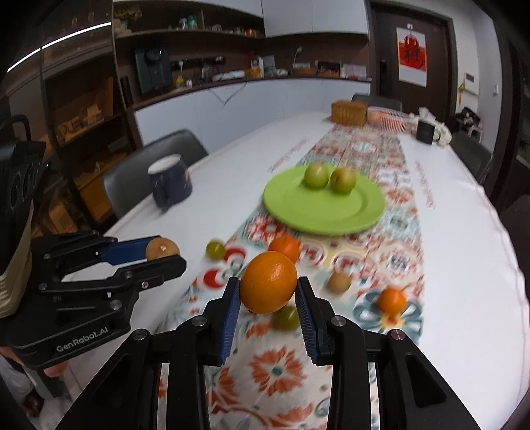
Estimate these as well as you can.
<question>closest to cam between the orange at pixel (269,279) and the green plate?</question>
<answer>It's the orange.</answer>
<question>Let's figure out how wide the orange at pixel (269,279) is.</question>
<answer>I'd put it at 2.9 cm.</answer>
